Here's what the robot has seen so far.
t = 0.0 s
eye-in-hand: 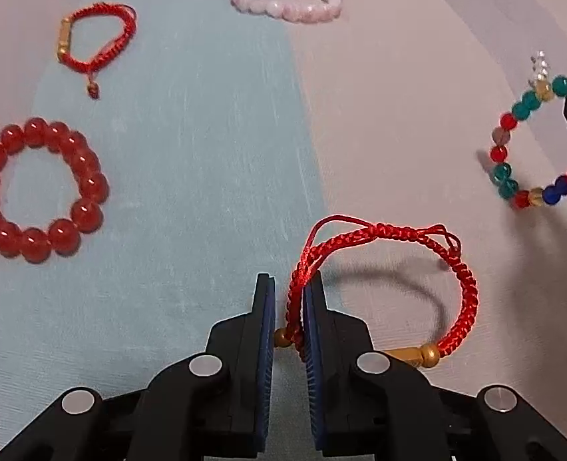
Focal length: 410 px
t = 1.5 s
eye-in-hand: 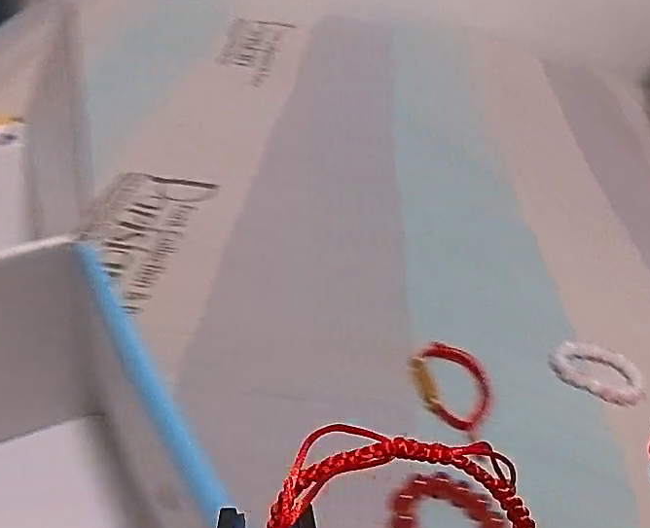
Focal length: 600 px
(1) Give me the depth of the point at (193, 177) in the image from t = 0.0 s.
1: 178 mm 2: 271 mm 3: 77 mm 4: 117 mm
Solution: 1
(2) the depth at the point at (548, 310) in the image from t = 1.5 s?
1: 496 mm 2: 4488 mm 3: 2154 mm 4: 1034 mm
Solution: 1
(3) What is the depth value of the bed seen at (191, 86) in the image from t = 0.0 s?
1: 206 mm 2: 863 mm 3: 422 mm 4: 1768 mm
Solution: 1
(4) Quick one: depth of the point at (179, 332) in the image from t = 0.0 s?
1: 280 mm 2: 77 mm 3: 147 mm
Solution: 3
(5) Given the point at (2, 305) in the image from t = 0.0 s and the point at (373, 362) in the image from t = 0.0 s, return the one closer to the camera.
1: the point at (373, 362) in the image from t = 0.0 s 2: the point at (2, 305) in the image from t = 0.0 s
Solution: 1
